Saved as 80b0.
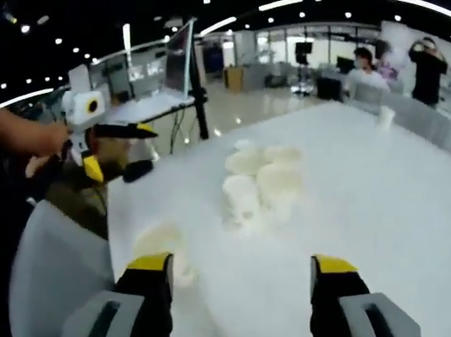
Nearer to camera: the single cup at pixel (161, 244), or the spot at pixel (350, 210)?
single cup at pixel (161, 244)
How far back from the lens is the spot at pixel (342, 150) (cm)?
46.7
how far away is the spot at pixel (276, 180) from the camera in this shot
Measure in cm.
27.0
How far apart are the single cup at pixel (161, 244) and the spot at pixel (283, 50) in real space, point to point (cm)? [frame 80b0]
566.3
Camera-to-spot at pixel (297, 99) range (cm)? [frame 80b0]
390.4
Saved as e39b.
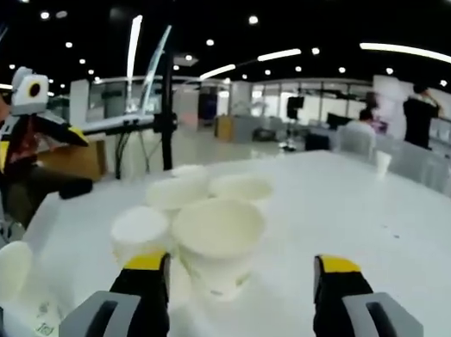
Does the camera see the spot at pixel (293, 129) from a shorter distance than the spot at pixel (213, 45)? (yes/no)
no
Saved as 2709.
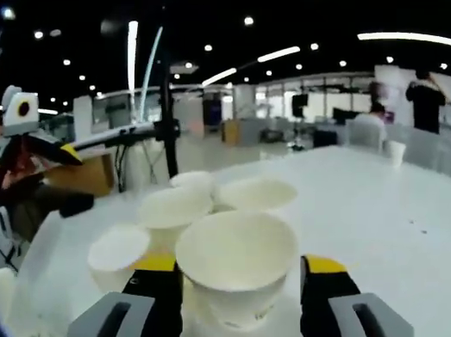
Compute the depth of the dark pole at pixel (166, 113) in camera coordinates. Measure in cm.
54.6
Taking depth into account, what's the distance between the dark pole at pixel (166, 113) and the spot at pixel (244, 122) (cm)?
461.2
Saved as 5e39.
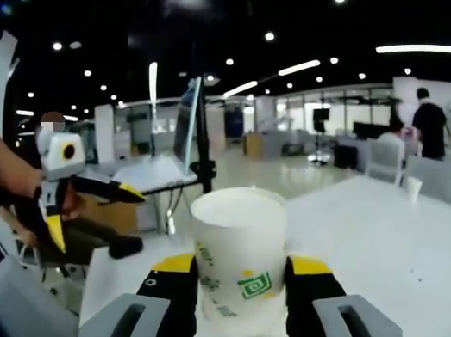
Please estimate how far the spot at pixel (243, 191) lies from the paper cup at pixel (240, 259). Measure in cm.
4.3
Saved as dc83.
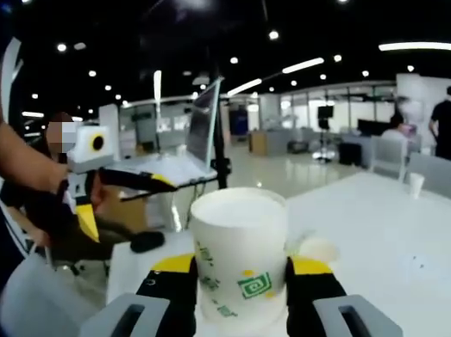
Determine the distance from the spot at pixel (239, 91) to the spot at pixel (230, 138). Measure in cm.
162.7
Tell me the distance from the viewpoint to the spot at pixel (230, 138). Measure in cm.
600.0
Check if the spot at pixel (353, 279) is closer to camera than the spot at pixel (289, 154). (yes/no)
yes
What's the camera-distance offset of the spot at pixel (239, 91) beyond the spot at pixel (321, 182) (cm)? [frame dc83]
261.1
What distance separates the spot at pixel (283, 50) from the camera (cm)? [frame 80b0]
428.5
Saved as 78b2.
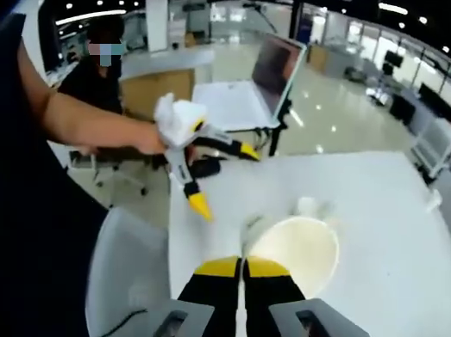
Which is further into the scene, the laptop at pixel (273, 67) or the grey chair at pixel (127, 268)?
laptop
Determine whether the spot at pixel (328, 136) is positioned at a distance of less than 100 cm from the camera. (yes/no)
no
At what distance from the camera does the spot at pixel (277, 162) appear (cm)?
60.4
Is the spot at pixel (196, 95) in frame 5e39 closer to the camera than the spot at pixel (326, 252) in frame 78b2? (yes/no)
no
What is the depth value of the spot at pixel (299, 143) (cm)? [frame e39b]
457.4
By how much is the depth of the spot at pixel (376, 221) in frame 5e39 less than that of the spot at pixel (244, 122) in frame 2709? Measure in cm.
457.8
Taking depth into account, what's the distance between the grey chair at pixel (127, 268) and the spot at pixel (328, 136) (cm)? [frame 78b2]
254.0
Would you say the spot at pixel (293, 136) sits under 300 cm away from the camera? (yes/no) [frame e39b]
no
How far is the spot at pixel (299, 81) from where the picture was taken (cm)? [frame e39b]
484.3
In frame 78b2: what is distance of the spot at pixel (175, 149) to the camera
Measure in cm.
28.5
